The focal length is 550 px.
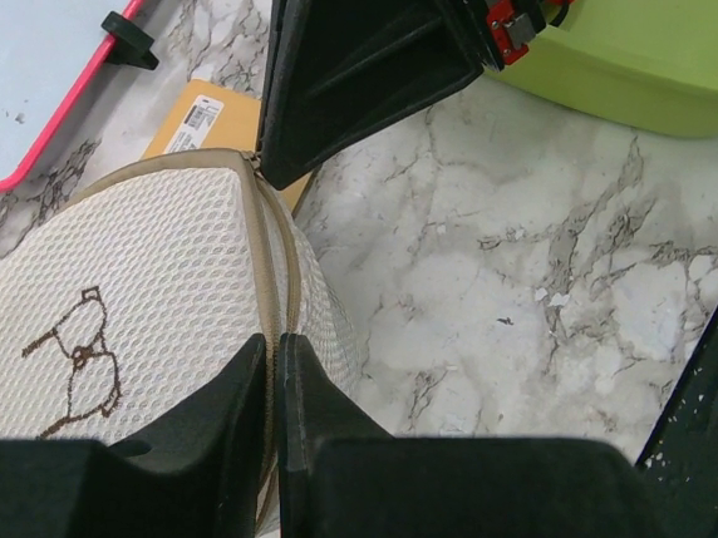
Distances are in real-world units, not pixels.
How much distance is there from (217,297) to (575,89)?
0.832ft

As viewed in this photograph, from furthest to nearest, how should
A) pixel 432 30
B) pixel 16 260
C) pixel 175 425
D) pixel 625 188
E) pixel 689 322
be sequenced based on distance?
pixel 625 188 → pixel 689 322 → pixel 16 260 → pixel 432 30 → pixel 175 425

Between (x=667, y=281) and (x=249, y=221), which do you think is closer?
(x=249, y=221)

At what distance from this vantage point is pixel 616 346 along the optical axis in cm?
31.5

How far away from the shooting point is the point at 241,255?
6.95 inches

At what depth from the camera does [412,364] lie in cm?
31.1

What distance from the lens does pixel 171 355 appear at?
0.170m

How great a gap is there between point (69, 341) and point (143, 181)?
6.5 centimetres

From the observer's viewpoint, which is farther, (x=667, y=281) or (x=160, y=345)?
(x=667, y=281)

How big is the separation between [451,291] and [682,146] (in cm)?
16.9

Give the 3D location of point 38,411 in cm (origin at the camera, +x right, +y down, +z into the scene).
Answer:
(-11.1, 5.0, 17.6)

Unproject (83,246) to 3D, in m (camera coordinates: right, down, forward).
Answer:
(-0.104, -0.009, 0.195)

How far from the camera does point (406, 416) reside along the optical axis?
0.993 feet

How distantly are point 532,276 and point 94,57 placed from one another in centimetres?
29.9

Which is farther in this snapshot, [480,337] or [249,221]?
[480,337]

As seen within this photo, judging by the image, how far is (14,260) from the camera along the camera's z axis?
201mm

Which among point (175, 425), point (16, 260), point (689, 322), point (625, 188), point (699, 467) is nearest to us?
point (175, 425)

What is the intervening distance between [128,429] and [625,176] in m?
0.312

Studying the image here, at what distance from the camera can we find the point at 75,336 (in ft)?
0.597

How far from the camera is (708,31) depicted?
37.4 cm

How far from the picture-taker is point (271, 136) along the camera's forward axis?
184 millimetres

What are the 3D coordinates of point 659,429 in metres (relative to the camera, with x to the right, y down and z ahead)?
(0.158, 0.085, 0.303)

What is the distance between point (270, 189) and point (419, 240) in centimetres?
15.6
